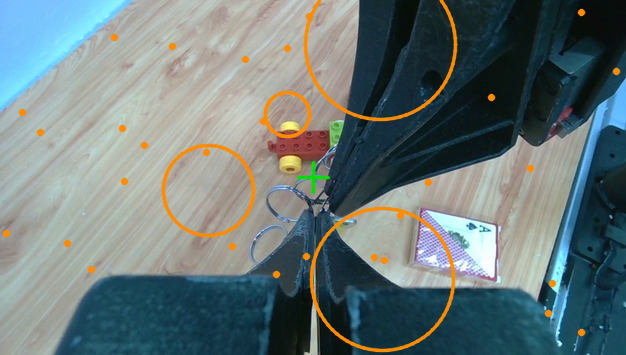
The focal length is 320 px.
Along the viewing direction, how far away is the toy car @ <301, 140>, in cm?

The depth is 39.0cm.

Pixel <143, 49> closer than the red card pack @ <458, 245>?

no

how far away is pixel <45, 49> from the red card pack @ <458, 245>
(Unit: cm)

Around 62.1cm, point to point.

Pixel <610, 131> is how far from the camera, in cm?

The camera is 42.6cm from pixel <610, 131>.

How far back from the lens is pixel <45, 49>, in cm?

I'd estimate 46.0cm.

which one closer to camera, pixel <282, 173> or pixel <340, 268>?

Pixel <340, 268> is closer to the camera.

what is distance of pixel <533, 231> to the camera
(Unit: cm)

I'd estimate 38.1cm.

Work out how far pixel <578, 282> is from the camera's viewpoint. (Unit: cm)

It's about 35.9cm away.

